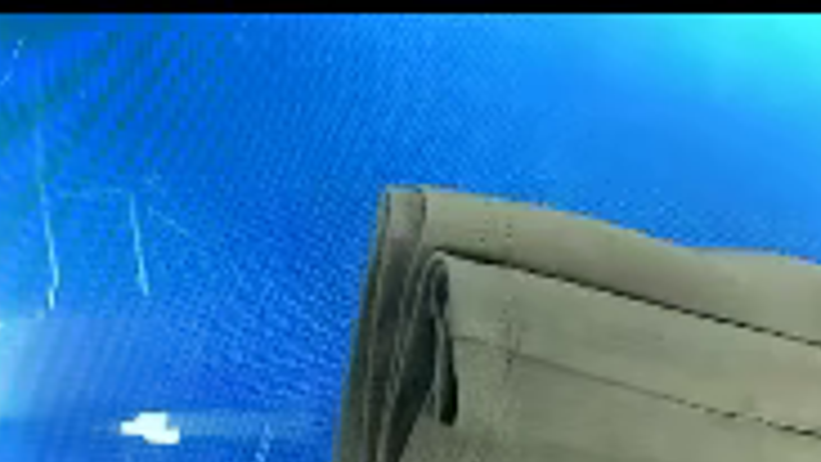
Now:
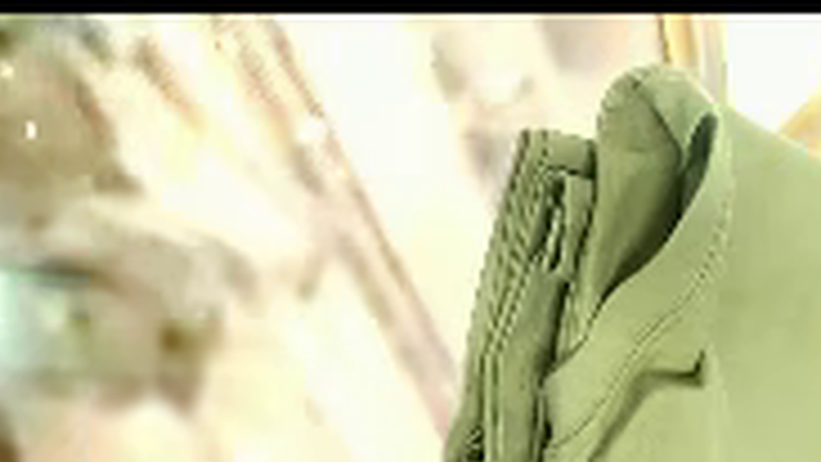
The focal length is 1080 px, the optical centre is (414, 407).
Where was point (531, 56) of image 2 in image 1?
out of view
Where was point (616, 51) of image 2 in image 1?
out of view
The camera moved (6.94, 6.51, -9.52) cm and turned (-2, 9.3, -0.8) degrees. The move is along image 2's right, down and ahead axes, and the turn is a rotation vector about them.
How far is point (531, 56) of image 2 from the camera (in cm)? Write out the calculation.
In image 1: out of view, so can't triangulate
Depth ~ 40.9 cm
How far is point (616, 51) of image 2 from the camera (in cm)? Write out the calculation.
In image 1: out of view, so can't triangulate
Depth ~ 42.2 cm
